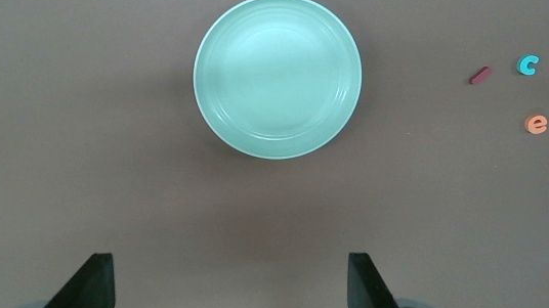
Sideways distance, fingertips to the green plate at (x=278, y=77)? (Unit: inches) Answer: Something like 1.4 in right.
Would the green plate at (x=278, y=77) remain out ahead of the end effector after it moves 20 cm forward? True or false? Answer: true
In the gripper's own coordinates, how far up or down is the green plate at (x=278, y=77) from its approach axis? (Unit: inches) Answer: Shift 3.0 in up.
